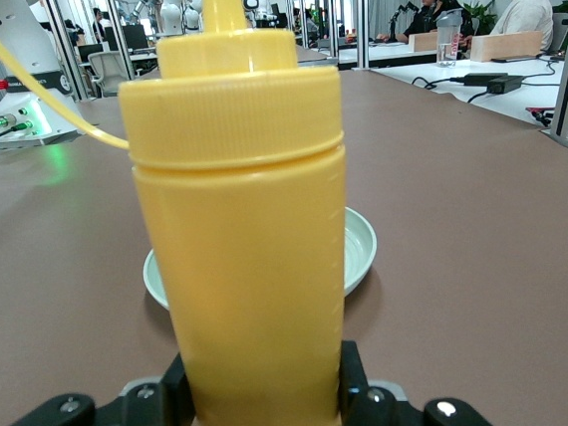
Q: Is the spot at (415,196) nearer the camera than the bottle at (241,228), or is it the reverse?
A: The bottle at (241,228)
Q: I'd like the distance from the camera to the spot at (201,276).
A: 3.4 in
Q: What's the range from the camera to the spot at (126,209)?
A: 20.1 in
